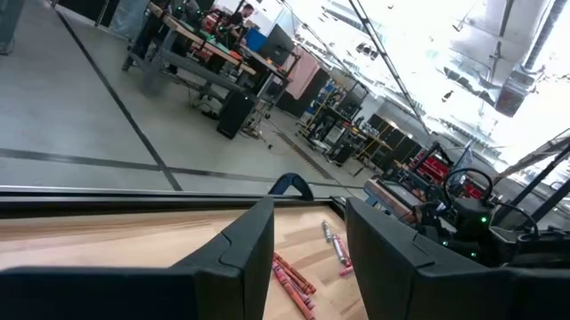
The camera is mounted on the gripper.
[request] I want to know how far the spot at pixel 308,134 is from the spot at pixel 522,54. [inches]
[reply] 139.2 in
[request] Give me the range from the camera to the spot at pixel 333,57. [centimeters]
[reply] 537.8 cm
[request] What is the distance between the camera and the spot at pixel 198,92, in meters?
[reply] 4.021 m
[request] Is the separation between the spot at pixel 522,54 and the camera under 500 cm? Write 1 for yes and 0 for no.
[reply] 1
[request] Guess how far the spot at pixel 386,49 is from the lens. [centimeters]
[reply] 505.7 cm
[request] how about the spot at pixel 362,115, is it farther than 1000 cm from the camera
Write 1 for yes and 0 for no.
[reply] 0
